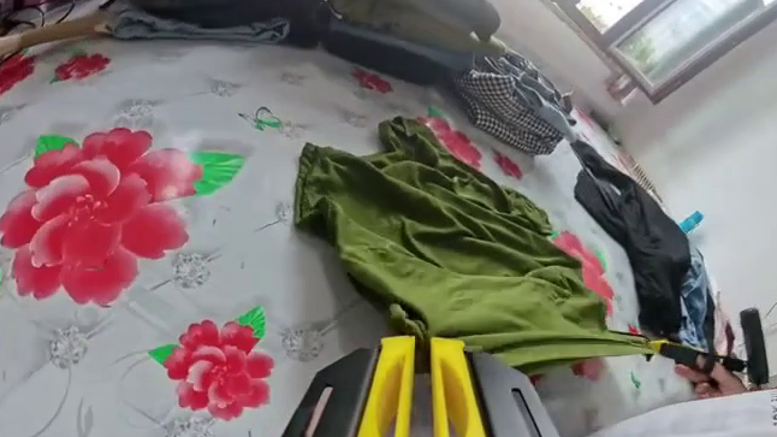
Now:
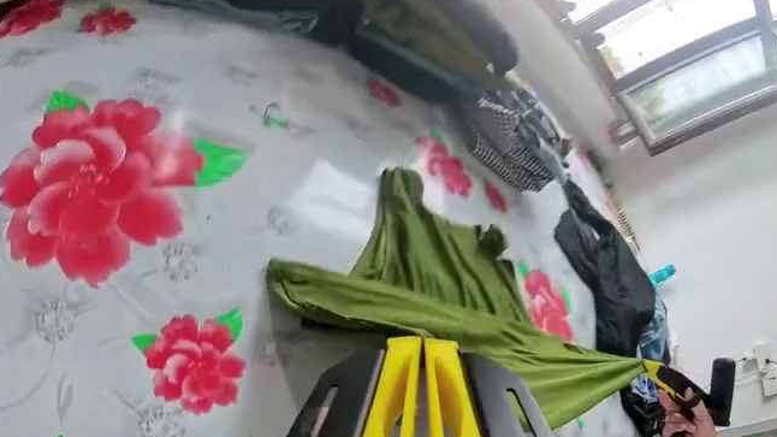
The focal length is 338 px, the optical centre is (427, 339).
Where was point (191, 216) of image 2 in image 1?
[196, 223]
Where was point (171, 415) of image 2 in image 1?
[200, 425]
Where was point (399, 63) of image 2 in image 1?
[382, 50]
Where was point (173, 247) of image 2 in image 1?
[182, 256]
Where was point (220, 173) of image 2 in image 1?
[220, 179]
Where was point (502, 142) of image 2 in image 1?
[503, 109]
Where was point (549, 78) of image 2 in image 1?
[534, 45]
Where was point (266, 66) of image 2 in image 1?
[249, 76]
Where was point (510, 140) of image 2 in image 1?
[511, 105]
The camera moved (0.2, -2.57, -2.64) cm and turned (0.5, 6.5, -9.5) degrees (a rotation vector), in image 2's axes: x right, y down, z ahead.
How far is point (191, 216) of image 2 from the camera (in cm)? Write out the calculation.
Same point in image 1: (196, 223)
Lens distortion: too large to triangulate
Depth by eye ≈ 27.0 cm
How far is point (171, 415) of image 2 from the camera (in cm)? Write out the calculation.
Same point in image 1: (200, 425)
Lens distortion: too large to triangulate
Depth by eye ≈ 21.7 cm
